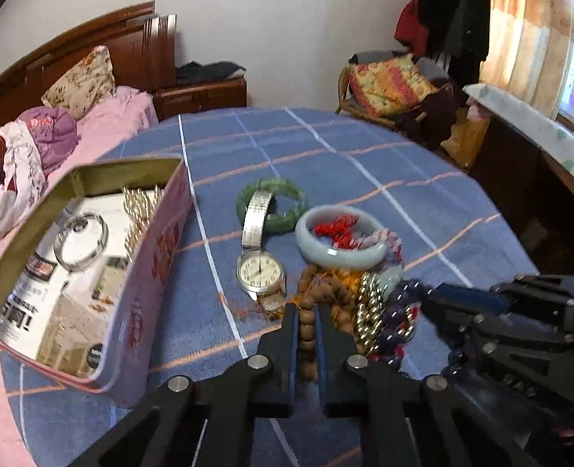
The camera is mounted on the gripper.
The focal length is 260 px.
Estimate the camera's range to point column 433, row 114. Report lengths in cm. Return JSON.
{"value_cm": 94.7}
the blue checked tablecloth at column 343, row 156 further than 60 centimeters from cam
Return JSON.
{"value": false}
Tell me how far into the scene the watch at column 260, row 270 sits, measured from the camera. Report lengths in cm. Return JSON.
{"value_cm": 17.9}
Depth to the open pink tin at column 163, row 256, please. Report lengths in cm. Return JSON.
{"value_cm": 16.3}
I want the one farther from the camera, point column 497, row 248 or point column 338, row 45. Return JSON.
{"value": "point column 338, row 45"}
